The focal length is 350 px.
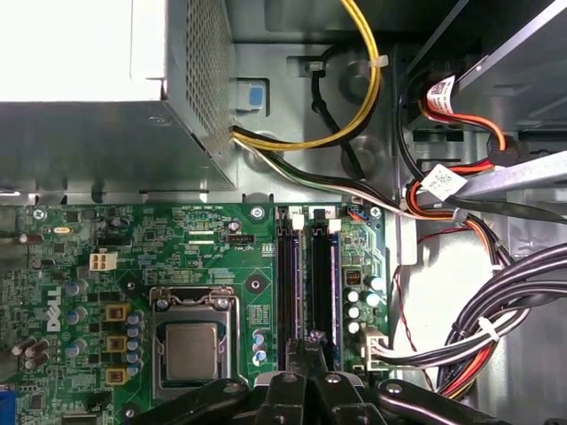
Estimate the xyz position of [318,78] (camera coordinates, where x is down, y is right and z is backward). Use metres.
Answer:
(-0.092, 0.024, -0.232)

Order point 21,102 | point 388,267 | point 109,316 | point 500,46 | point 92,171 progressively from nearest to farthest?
point 21,102 < point 500,46 < point 92,171 < point 109,316 < point 388,267

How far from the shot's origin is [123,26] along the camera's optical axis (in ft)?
0.248

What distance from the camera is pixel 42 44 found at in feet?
0.246

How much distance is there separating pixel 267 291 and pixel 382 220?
83 mm

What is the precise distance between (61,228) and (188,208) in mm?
77

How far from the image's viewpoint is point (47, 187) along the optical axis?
198 mm

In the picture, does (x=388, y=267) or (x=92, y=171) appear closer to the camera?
(x=92, y=171)

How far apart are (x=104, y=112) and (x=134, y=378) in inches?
7.08

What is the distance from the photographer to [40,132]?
0.096 meters

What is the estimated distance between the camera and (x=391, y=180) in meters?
0.229

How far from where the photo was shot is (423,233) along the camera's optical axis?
0.759ft

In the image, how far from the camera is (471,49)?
0.500 ft

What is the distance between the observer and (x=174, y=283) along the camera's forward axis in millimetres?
213

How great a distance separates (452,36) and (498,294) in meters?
0.125

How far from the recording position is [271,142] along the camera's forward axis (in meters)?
0.197

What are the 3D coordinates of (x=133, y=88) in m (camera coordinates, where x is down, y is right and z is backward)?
(-0.028, -0.032, -0.075)

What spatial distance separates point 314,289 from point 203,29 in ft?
0.476

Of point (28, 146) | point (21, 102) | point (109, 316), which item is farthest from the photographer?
point (109, 316)

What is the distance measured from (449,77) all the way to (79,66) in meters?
0.153

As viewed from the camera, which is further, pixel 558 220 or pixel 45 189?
pixel 45 189

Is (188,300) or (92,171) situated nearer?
(92,171)

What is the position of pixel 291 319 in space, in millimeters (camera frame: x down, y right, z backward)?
(60, 5, -207)
